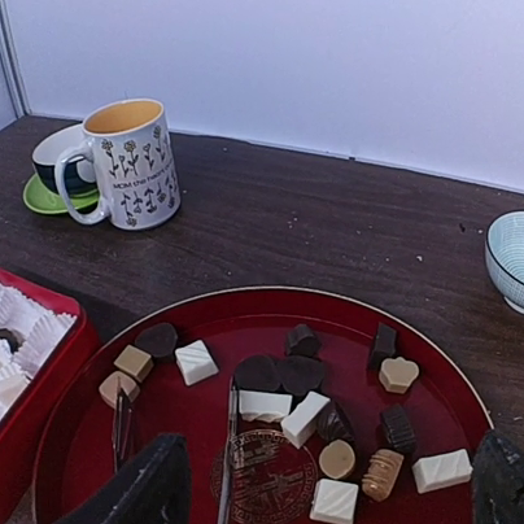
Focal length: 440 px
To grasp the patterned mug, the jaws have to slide left.
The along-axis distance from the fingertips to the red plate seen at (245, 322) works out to 22.4 cm.
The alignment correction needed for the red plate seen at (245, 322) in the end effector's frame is 6.5 cm to the left and 12.7 cm down.
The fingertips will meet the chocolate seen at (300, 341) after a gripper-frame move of 1.9 cm to the left, 11.8 cm down and 18.9 cm forward.
